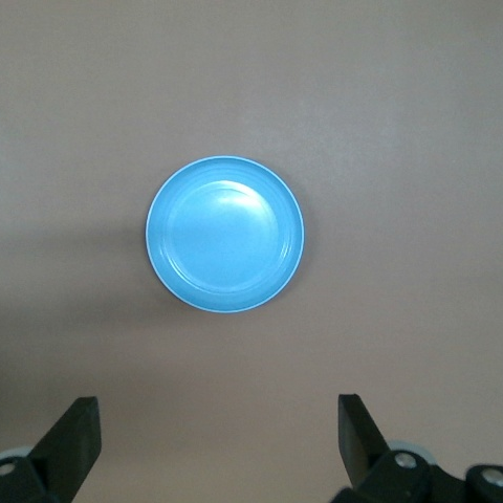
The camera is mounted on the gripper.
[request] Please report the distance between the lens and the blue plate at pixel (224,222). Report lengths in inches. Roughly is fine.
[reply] ~21 in
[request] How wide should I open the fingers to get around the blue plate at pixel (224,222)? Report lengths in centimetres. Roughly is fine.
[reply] ~20 cm
